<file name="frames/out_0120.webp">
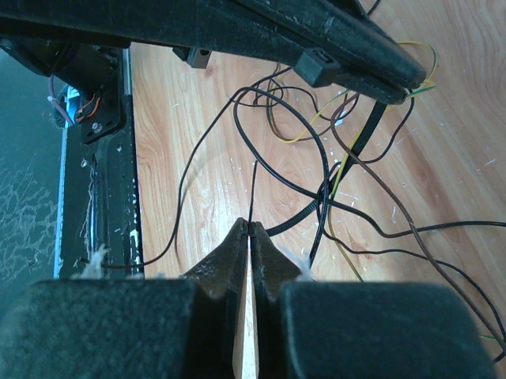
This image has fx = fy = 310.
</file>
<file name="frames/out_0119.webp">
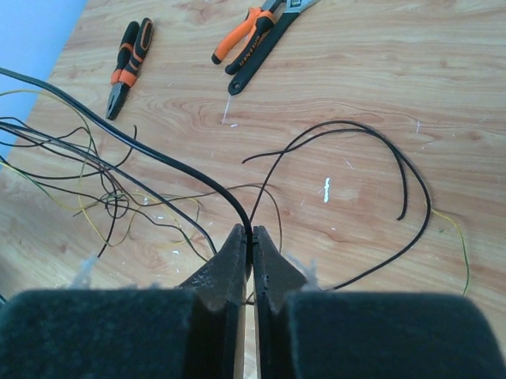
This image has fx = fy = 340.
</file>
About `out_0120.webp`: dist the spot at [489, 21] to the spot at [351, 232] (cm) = 20.5
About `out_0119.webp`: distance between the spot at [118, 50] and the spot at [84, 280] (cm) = 43.8
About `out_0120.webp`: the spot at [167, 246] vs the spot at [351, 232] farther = spot at [167, 246]
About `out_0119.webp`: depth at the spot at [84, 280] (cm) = 45.8
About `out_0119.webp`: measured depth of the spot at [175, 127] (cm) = 48.2
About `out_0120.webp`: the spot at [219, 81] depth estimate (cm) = 35.2
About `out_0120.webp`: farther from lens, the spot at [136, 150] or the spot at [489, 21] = spot at [136, 150]
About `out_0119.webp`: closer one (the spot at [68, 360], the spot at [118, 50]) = spot at [68, 360]
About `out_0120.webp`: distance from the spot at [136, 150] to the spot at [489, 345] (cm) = 36.8
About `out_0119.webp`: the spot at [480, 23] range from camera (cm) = 31.7
